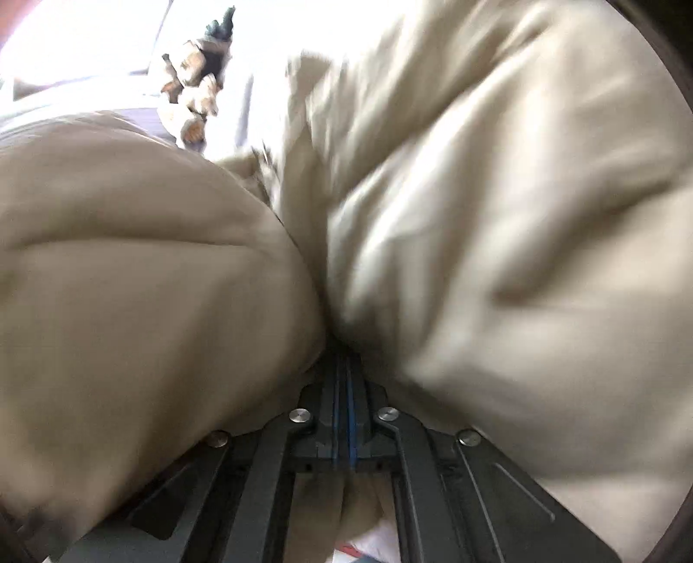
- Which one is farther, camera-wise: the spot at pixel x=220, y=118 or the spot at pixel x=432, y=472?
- the spot at pixel x=220, y=118
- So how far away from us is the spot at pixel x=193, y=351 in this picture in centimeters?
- 6.0 centimeters
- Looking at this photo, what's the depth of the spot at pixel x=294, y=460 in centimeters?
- 6.1 centimeters
